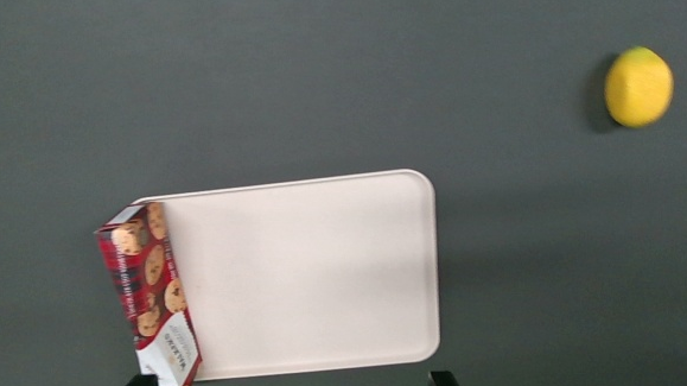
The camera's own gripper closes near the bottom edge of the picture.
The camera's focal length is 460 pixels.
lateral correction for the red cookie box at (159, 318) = left
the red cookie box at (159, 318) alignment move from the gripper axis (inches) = left 7 / down 4
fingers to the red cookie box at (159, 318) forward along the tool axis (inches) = 14
